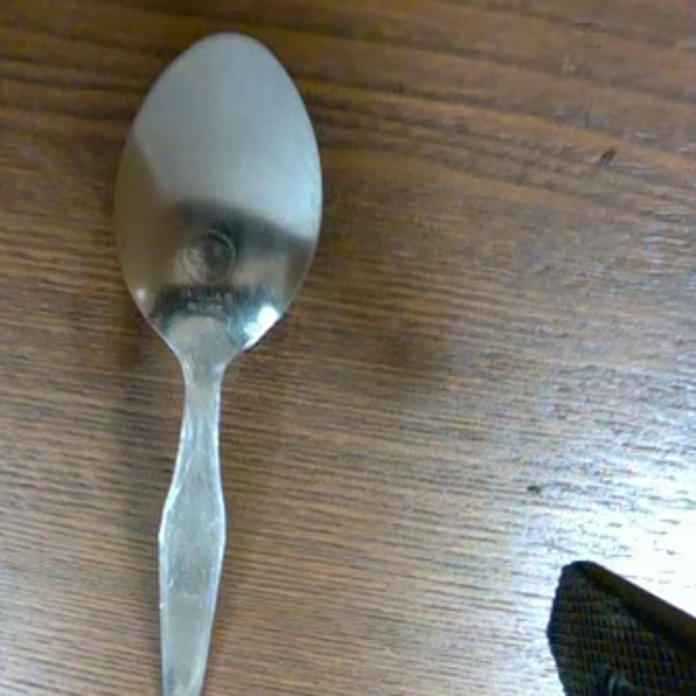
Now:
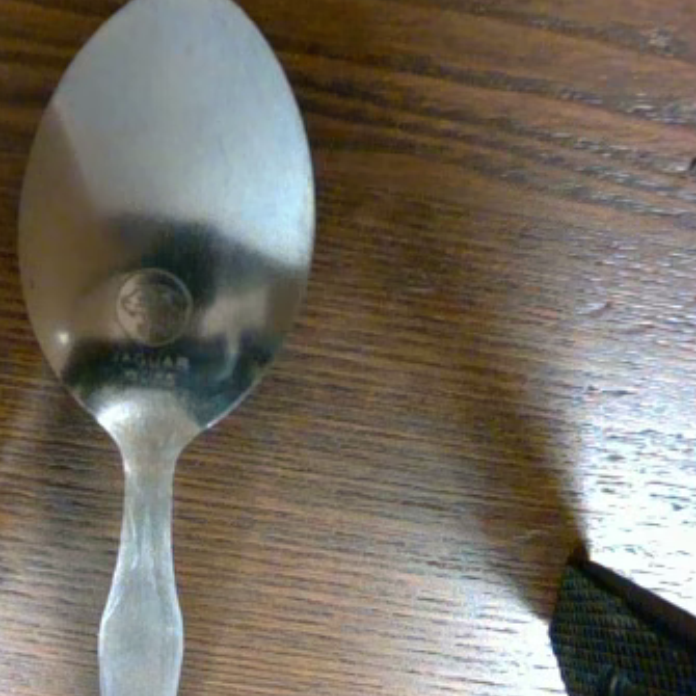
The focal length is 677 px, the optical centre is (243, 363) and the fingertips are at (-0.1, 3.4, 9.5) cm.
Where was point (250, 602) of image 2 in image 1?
[277, 514]
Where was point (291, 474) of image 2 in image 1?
[309, 404]
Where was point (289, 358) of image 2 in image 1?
[306, 308]
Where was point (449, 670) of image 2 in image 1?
[441, 575]
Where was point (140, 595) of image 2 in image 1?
[193, 489]
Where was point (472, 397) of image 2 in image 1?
[448, 338]
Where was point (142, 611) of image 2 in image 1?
[195, 504]
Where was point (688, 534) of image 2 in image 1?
[629, 455]
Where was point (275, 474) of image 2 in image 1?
[296, 404]
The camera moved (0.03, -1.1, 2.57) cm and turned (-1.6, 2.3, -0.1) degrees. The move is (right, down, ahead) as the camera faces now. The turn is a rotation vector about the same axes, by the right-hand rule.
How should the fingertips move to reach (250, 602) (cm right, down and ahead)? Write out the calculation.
Same point in image 1: (277, 514)
Lens distortion: small
Without the rotation = (277, 514) rotated by (1.6, -2.3, 0.1) degrees = (249, 494)
Shift in y = 494 − 602 = -108 px
Pixels from centre = 494 − 363 = 131 px
Depth = (focal length × move down − pixels from centre × move ahead) / shift = (677 × (-1.1) − 131 × 2.57) / (-108) = (-744.7 − 336.67) / (-108) = -1081.37 / (-108) = 10.0 cm
Right of the camera = (x − centre x) × depth / focal length = (250 − 243) × 10.0 / 677 = 0.1 cm
Down from the camera = (y − centre y) × depth / focal length = (602 − 363) × 10.0 / 677 = 3.5 cm
From the fingertips = (right, down, depth) − fingertips = (0.1, 3.5, 10.0) − (-0.1, 3.4, 9.5) = (0.2, 0.1, 0.5) cm
Between the fingers? yes
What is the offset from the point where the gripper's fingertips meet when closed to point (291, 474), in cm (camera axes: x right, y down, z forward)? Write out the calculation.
Same point in image 1: (309, 404)
Lens distortion: small
Without the rotation = (309, 404) rotated by (1.6, -2.3, 0.1) degrees = (282, 385)
Shift in y = 385 − 474 = -89 px
Pixels from centre = 385 − 363 = 22 px
Depth = (focal length × move down − pixels from centre × move ahead) / shift = (677 × (-1.1) − 22 × 2.57) / (-89) = (-744.7 − 56.54) / (-89) = -801.24 / (-89) = 9.0 cm
Right of the camera = (x − centre x) × depth / focal length = (291 − 243) × 9.0 / 677 = 0.6 cm
Down from the camera = (y − centre y) × depth / focal length = (474 − 363) × 9.0 / 677 = 1.5 cm
From the fingertips = (right, down, depth) − fingertips = (0.6, 1.5, 9.0) − (-0.1, 3.4, 9.5) = (0.7, -1.9, -0.5) cm
Between the fingers? no
